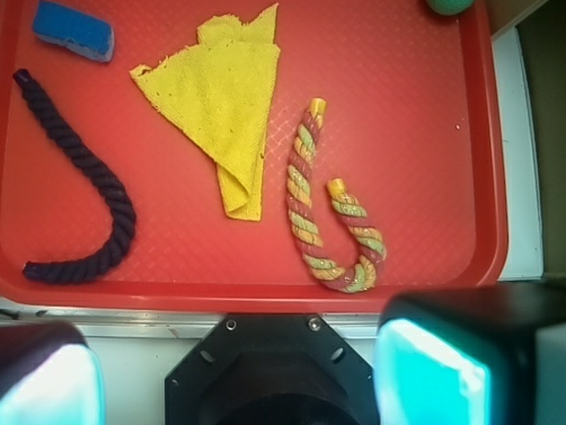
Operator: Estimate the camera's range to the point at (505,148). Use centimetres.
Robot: 31 centimetres
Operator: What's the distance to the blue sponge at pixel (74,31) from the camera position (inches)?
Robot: 10 inches
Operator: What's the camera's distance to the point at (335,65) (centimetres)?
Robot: 30 centimetres
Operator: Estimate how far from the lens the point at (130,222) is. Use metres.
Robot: 0.26 metres
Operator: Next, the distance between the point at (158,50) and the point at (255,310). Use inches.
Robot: 8 inches
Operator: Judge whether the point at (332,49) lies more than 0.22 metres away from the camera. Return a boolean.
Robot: true
